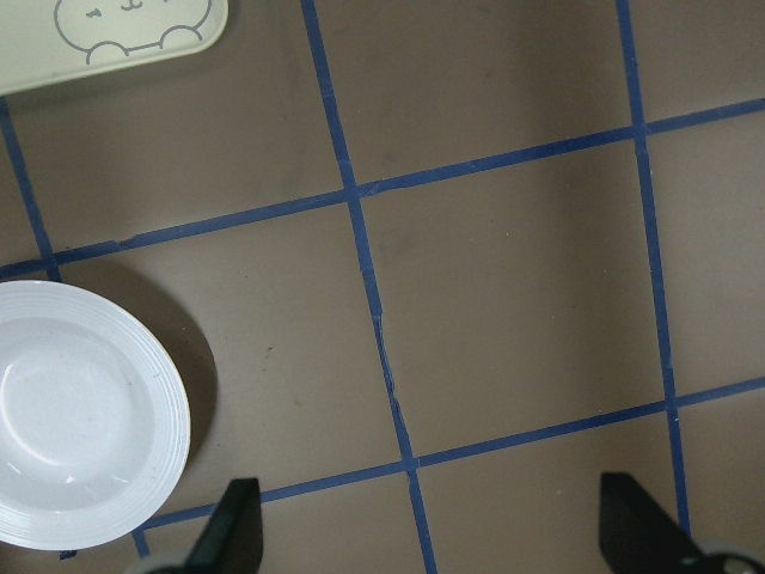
**Question:** How far to the side of the end effector does the plate seen at (97,427) lie, in centimetres? Roughly is fine.
**Answer:** Left by 25 centimetres

**Question:** What is the projected distance from the fingertips to the plate seen at (97,427) along the approach direction, in centimetres? Roughly is fine.
**Answer:** 29 centimetres

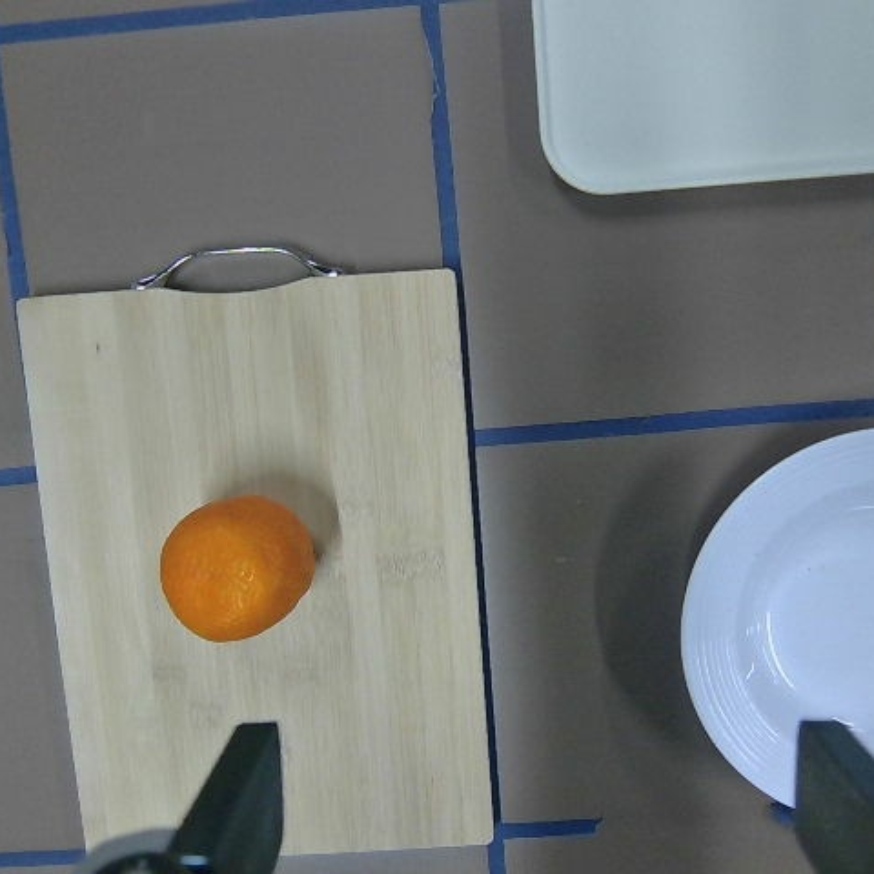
**Question:** How far to the side of the end effector does the orange seen at (239,556) lie, in centimetres? Roughly is fine.
**Answer:** Left by 13 centimetres

**Question:** What is the projected distance from the fingertips to the plate seen at (867,583) along the approach direction, in centimetres? Roughly is fine.
**Answer:** 32 centimetres

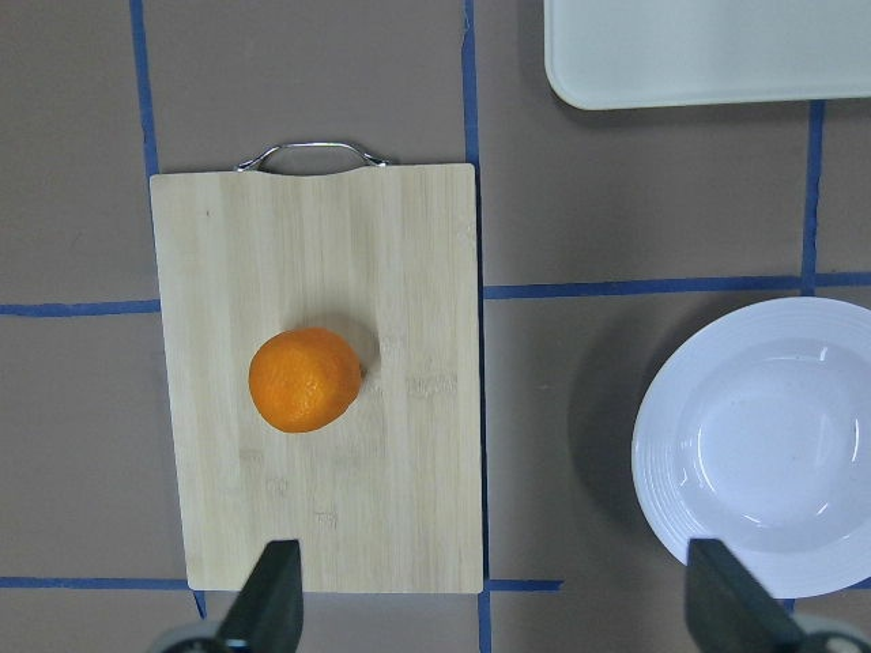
**Question:** How far to the side of the end effector does the plate seen at (751,445) lie, in centimetres? Roughly is fine.
**Answer:** Right by 22 centimetres

**Question:** What is the projected distance from the fingertips to the orange seen at (304,373) along the approach direction, in centimetres? Roughly is fine.
**Answer:** 26 centimetres

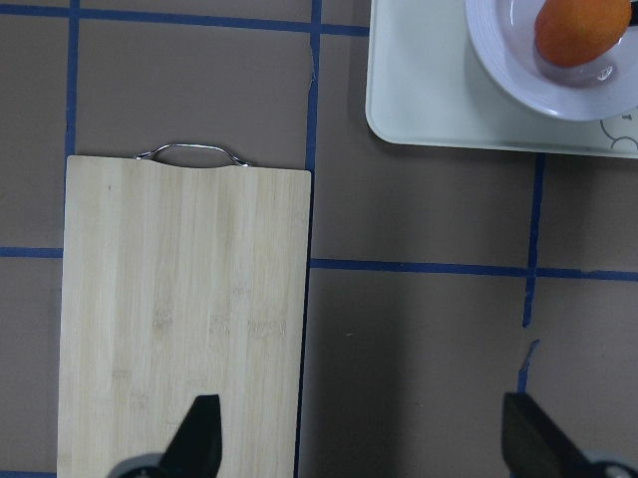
**Question:** How far to the side of the end effector does the plate seen at (594,90) lie, in centimetres? Roughly is fine.
**Answer:** Right by 25 centimetres

**Question:** What is the projected distance from the fingertips to the orange seen at (576,30) along the approach direction, in centimetres? Roughly is fine.
**Answer:** 26 centimetres

